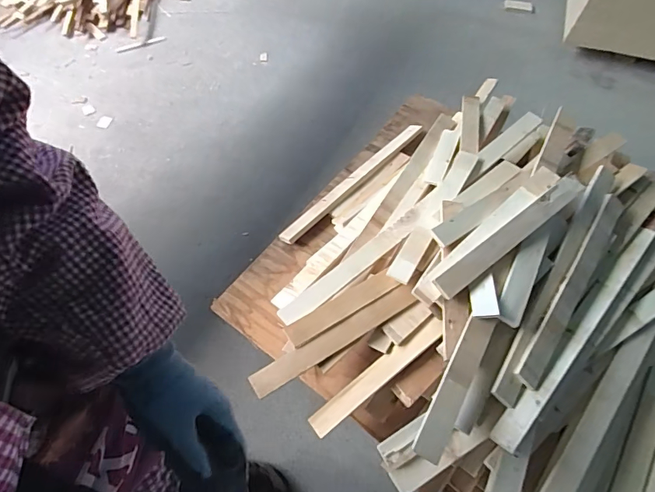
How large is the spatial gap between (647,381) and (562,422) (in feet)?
0.82

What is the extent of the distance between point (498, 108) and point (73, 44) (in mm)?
1671

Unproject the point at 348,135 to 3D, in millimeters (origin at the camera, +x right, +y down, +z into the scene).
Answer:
(77, -409, 1609)

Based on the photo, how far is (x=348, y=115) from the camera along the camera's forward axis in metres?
1.68

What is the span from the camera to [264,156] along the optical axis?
1585 millimetres

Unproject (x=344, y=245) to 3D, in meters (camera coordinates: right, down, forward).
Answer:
(0.043, -0.001, 1.116)

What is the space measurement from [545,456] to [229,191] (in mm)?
1169

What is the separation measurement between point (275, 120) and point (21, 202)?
1480mm

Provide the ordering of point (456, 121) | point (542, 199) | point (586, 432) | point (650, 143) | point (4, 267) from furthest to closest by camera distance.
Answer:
point (650, 143) > point (456, 121) > point (542, 199) > point (586, 432) > point (4, 267)

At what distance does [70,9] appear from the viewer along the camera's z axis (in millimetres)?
1824

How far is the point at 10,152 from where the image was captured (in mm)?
250

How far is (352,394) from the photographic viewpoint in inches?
34.71

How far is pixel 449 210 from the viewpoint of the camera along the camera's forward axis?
1006mm

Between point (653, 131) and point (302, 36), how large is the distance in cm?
143.4

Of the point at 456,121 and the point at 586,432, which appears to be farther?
the point at 456,121

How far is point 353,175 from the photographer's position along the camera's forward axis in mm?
1307

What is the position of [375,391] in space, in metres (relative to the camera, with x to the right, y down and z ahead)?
(0.097, 0.293, 0.875)

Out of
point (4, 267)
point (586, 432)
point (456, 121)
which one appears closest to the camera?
point (4, 267)

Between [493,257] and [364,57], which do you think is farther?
[364,57]

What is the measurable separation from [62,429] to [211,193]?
1.25m

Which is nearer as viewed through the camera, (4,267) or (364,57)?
(4,267)

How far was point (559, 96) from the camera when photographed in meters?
1.75

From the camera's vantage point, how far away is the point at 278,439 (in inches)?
41.83
